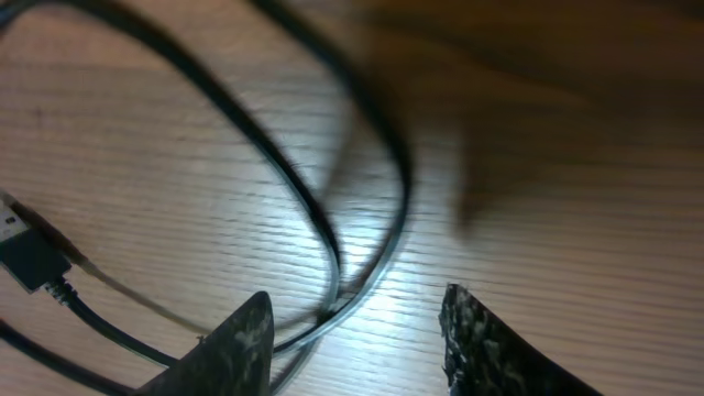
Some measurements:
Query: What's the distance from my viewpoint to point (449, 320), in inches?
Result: Around 3.7 in
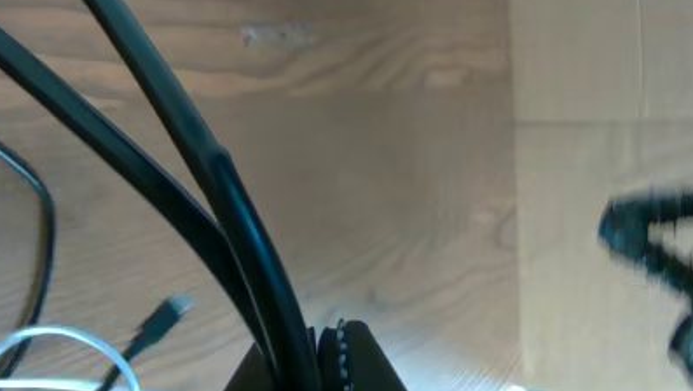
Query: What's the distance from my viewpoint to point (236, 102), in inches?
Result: Around 15.2 in
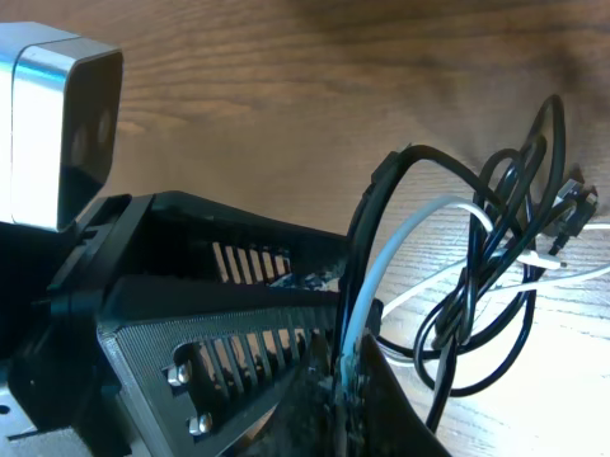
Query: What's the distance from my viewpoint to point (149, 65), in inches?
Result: Around 17.1 in
